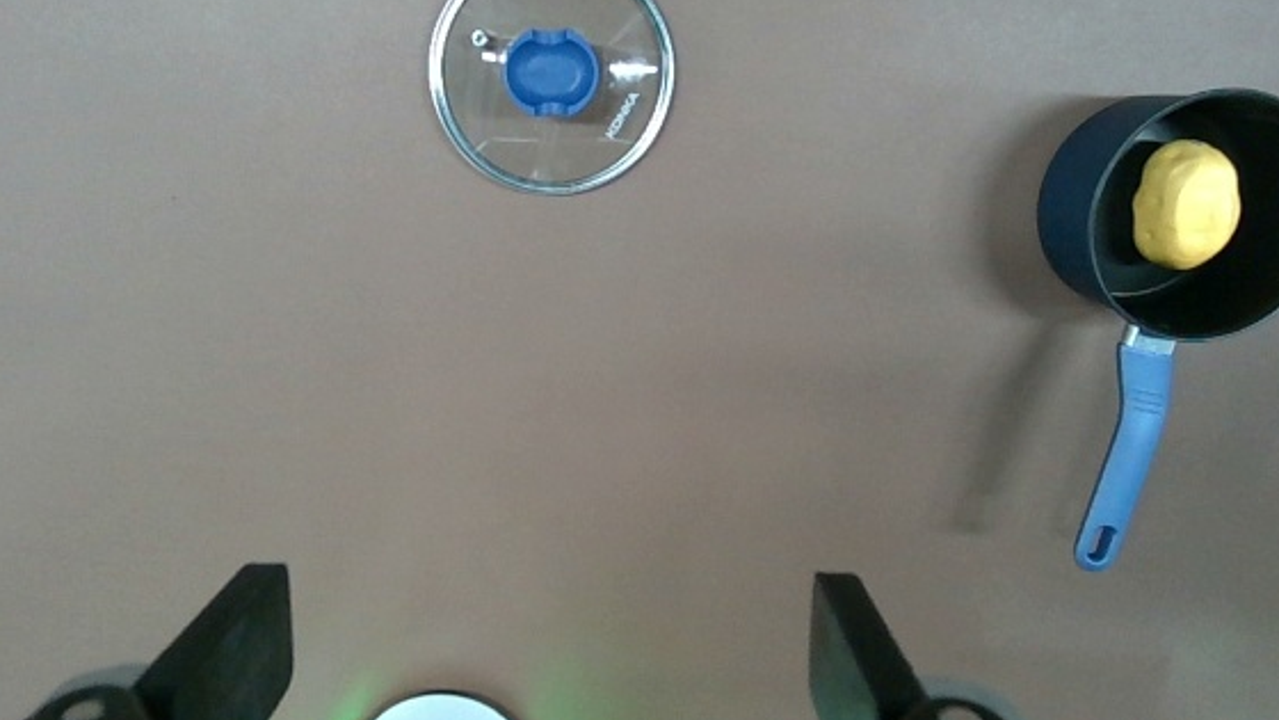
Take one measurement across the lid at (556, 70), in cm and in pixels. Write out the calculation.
Actual size ≈ 17.1 cm
Opposite edges: (430, 70), (672, 70)
Apparent size = 672 − 430 = 242 px
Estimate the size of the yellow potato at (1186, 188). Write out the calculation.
Actual size ≈ 8.8 cm
Opposite edges: (1186, 140), (1186, 268)
Apparent size = 268 − 140 = 128 px
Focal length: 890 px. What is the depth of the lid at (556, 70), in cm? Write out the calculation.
Depth = focal length × actual size / apparent size = 890 × 17.1 / 242 = 62.9 cm
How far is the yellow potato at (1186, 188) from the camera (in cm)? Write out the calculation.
Depth = focal length × actual size / apparent size = 890 × 8.8 / 128 = 61.2 cm
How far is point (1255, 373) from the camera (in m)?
0.70
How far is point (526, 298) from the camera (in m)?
0.67
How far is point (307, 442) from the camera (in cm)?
68.8
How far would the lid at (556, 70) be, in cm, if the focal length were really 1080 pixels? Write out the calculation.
Depth = focal length × actual size / apparent size = 1080 × 17.1 / 242 = 76.3 cm
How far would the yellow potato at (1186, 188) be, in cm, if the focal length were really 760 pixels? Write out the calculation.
Depth = focal length × actual size / apparent size = 760 × 8.8 / 128 = 52.3 cm
